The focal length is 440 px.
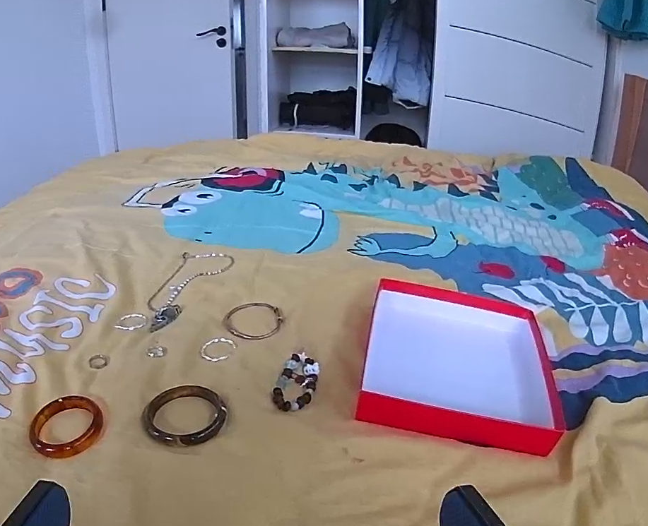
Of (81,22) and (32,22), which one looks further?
(81,22)

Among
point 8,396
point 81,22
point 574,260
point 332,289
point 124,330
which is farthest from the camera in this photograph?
point 81,22

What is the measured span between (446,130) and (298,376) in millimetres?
1494

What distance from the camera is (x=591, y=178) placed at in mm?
1038

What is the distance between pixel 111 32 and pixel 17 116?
798 mm

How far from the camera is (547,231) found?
868mm

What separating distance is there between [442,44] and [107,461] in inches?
67.76

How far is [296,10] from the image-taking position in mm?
1946

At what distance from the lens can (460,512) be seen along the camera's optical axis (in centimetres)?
8.8

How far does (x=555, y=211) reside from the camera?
3.248 ft

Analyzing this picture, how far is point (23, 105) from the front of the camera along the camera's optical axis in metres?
1.68

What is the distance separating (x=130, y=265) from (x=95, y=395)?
0.28 metres

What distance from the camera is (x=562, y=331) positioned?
52.6 cm

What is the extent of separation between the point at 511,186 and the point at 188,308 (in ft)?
3.16

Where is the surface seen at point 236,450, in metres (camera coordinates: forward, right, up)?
(0.339, -0.073, -0.158)

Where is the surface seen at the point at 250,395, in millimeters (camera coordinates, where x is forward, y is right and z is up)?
(403, -70, -127)

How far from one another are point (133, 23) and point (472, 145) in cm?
185.4

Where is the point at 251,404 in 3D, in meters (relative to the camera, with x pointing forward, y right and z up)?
(0.389, -0.067, -0.133)

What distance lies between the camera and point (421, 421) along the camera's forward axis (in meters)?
0.37

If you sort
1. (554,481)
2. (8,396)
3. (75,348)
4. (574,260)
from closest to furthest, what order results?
1. (554,481)
2. (8,396)
3. (75,348)
4. (574,260)

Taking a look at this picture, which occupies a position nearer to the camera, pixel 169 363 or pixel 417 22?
pixel 169 363

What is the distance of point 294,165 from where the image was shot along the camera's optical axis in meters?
1.11

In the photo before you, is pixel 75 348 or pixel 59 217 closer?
pixel 75 348
